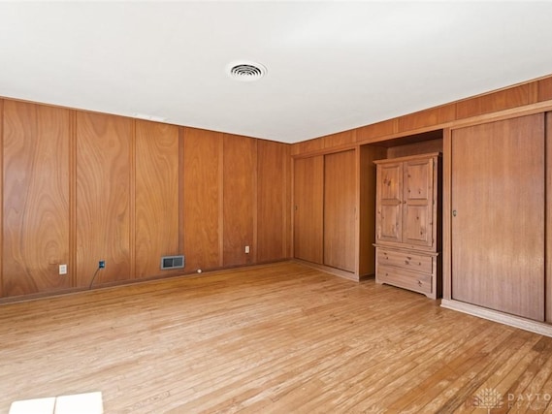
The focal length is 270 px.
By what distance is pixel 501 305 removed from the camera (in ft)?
9.25

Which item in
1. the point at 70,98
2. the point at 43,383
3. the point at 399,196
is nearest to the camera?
the point at 43,383

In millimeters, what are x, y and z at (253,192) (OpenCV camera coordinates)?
(-423, -273, 5099)

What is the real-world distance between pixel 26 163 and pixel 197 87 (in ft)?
7.63

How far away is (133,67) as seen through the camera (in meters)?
2.37

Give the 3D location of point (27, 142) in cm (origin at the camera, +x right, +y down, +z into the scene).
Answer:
(-299, -78, 322)

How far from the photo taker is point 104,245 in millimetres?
3687

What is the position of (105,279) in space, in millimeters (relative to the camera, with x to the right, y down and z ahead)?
(-2345, 997, 3697)

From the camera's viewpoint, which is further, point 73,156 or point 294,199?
point 294,199

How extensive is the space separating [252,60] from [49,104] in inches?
109

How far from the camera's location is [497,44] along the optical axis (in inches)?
79.9

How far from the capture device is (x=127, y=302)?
10.4ft

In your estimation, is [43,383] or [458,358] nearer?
[43,383]

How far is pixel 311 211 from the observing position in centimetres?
516

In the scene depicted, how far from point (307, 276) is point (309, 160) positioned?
2.19m

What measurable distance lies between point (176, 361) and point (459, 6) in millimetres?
2999

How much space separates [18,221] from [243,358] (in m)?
3.17

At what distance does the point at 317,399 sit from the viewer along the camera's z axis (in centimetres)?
162

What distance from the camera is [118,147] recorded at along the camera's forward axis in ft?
12.4

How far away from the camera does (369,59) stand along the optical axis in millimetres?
2248

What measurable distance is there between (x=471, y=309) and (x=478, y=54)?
2.51 m

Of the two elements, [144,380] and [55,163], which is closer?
[144,380]

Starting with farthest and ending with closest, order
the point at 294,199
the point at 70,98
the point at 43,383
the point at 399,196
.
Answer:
1. the point at 294,199
2. the point at 399,196
3. the point at 70,98
4. the point at 43,383
